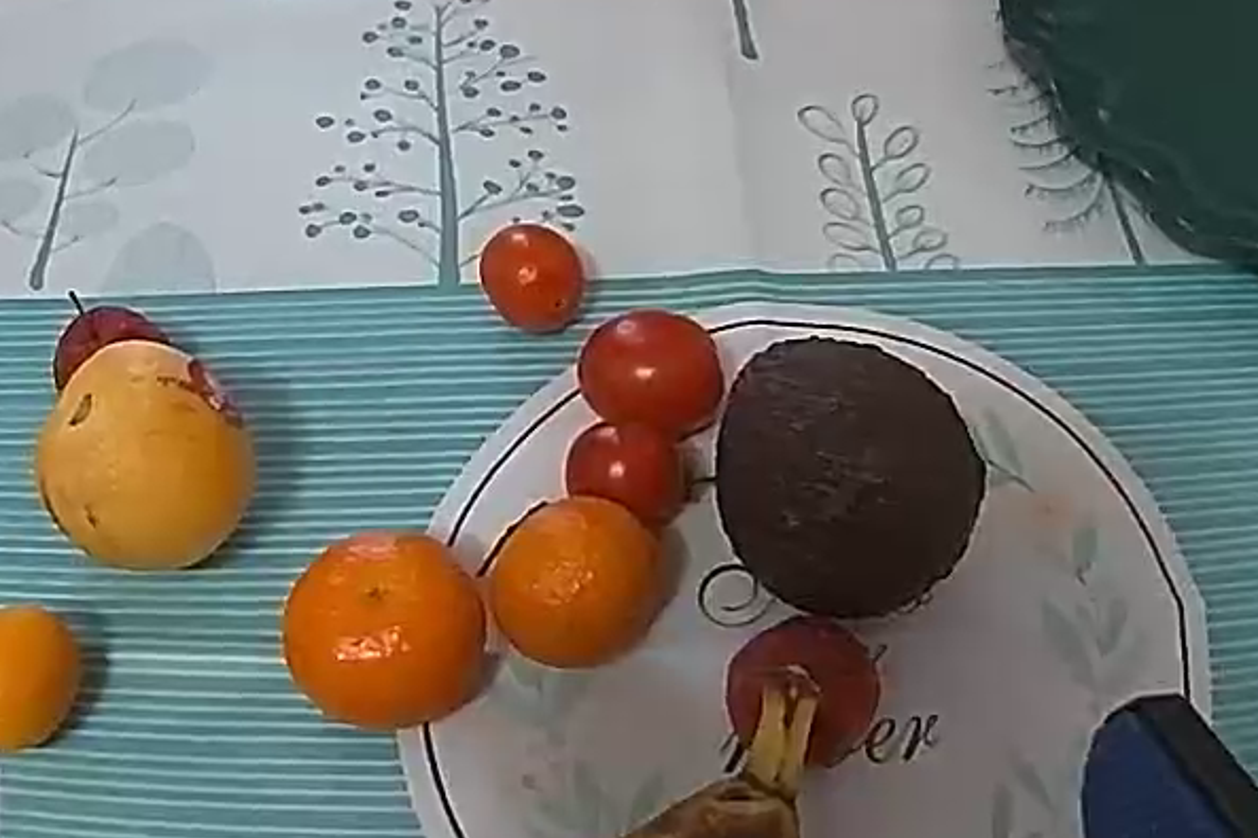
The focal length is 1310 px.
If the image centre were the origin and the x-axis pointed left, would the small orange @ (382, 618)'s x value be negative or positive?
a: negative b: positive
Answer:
b
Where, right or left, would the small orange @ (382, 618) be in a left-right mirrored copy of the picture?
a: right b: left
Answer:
a
